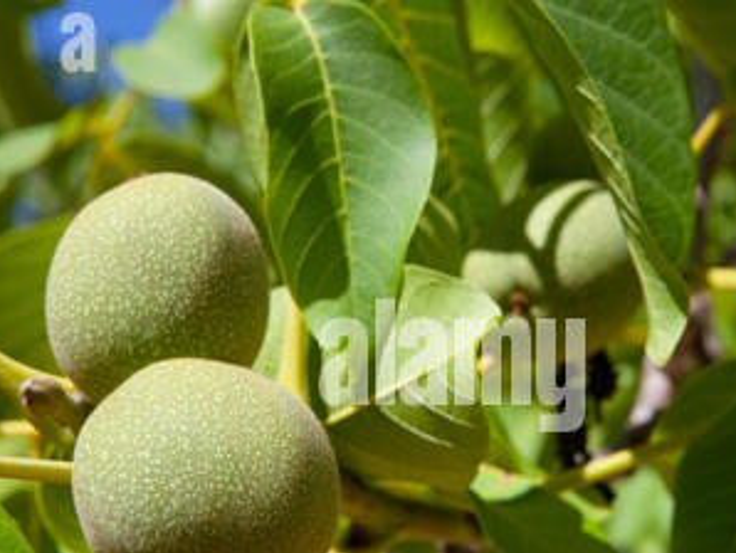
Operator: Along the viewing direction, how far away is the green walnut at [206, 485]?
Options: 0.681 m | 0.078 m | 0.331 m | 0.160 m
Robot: 0.331 m
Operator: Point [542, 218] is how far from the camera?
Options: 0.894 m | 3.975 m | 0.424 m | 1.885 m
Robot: 0.424 m
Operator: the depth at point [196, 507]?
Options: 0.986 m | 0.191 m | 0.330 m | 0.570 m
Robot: 0.330 m
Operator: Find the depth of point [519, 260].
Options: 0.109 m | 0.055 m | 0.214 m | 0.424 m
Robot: 0.424 m
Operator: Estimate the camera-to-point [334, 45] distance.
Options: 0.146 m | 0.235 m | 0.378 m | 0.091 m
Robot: 0.378 m
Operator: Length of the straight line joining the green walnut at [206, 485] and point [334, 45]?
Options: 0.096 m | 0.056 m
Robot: 0.096 m
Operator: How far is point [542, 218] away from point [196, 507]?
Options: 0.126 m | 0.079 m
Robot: 0.126 m
